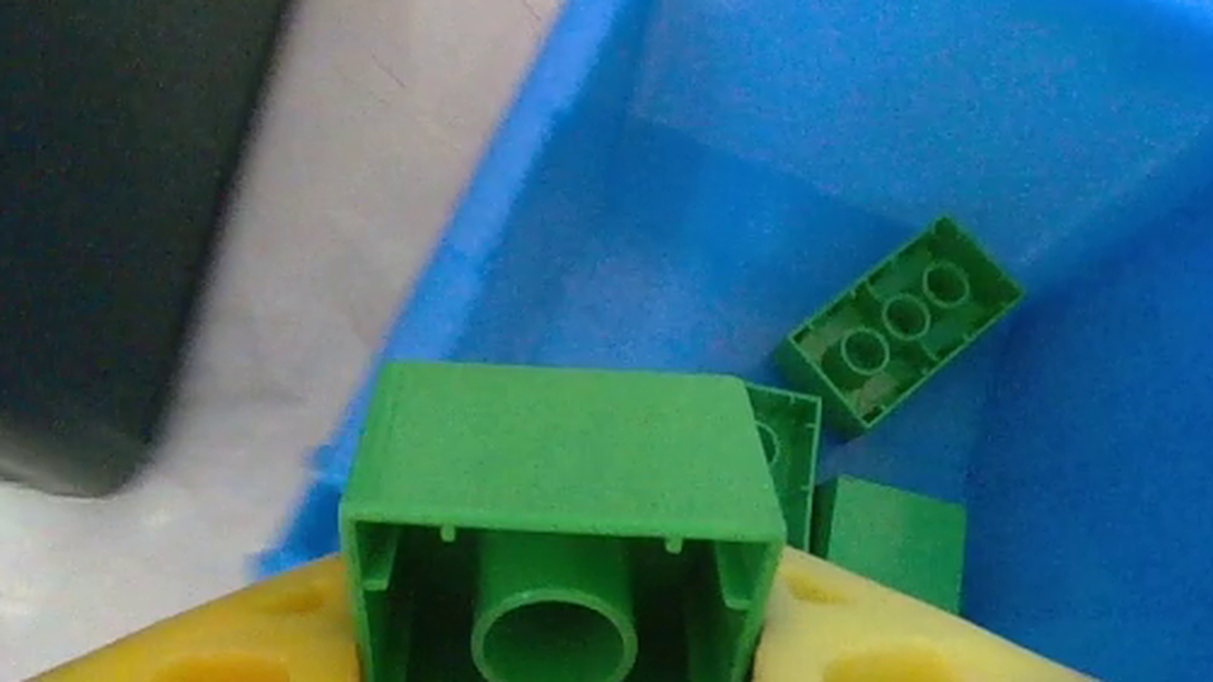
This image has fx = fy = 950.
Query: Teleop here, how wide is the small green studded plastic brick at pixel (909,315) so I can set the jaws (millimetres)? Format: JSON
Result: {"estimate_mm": 31}
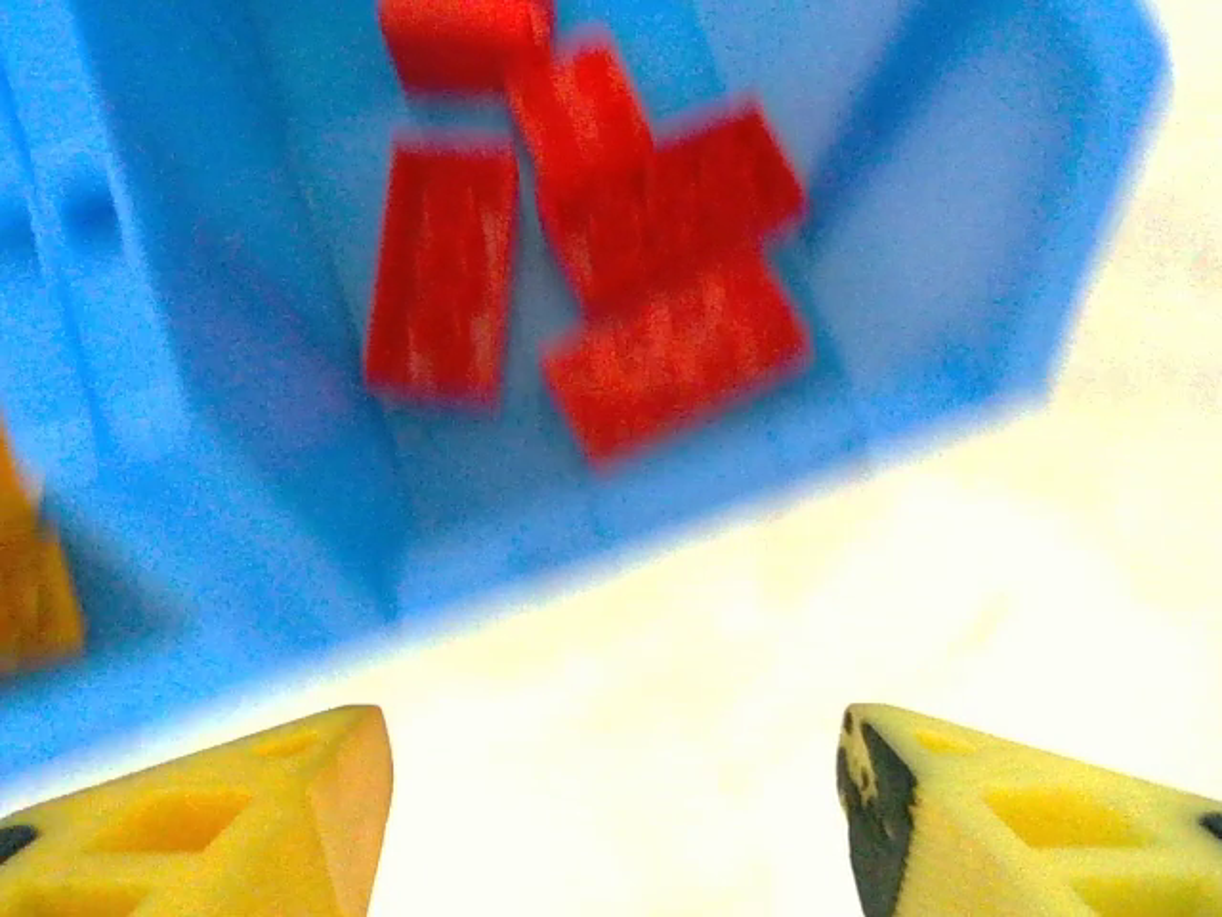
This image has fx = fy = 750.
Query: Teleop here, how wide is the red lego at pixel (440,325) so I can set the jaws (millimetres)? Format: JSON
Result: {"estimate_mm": 32}
